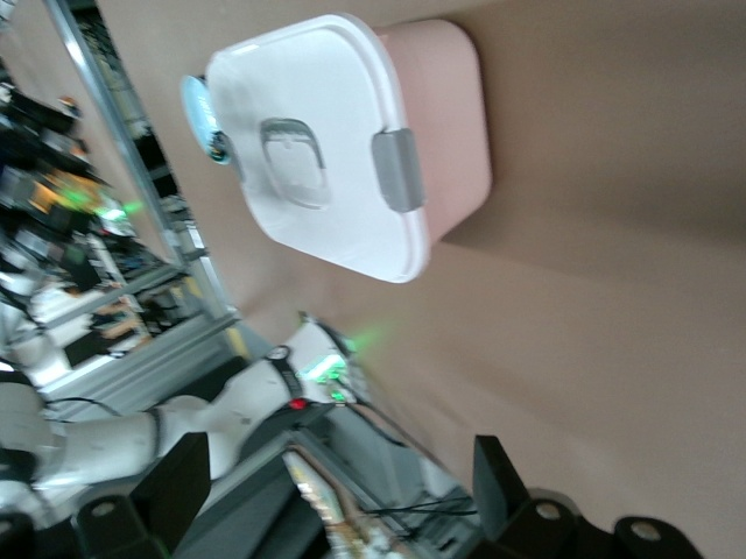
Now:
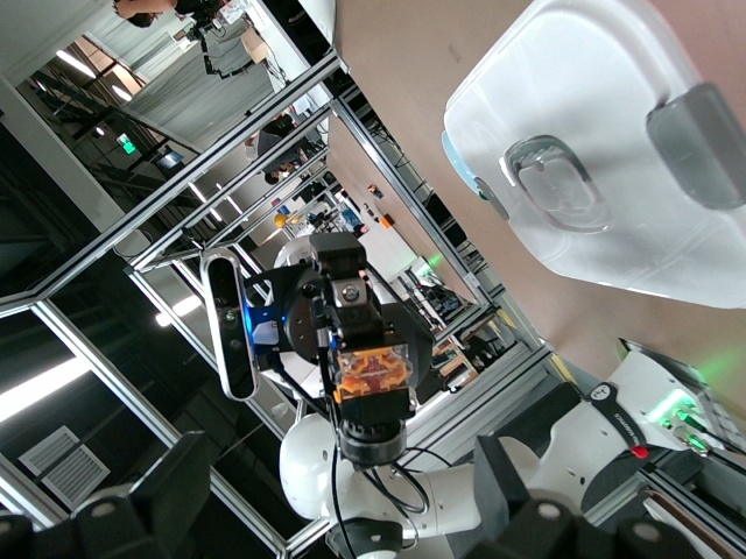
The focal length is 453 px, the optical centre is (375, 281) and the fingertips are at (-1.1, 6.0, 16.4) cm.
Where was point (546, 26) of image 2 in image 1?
[326, 39]
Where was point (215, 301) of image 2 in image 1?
out of view
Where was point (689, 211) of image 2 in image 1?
[380, 208]
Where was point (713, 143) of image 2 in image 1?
[404, 169]
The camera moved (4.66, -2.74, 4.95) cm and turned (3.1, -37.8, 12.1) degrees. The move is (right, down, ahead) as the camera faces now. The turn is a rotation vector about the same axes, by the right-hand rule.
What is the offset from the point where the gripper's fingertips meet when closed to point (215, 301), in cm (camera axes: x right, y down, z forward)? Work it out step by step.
Same point in image 1: out of view, so can't triangulate
Depth ~ 33.4 cm
Right of the camera = (x - centre x) * depth / focal length = (215 - 375) * 33.4 / 453 = -11.8 cm
Down from the camera = (y - centre y) * depth / focal length = (301 - 281) * 33.4 / 453 = 1.5 cm
Offset = (right, down, depth) - fingertips = (-11.8, 1.5, 33.4) - (-1.1, 6.0, 16.4) = (-10.7, -4.5, 17.0) cm
Between the fingers? no
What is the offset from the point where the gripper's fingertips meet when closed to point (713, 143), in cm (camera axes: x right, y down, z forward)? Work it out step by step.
Same point in image 1: (404, 169)
Lens distortion: small, but the parallax is too slight for a reliable depth
Depth ~ 22.8 cm
Right of the camera ~ 17.3 cm
Down from the camera ~ -7.0 cm
Offset = (right, down, depth) - fingertips = (17.3, -7.0, 22.8) - (-1.1, 6.0, 16.4) = (18.4, -13.0, 6.4) cm
Between the fingers? no
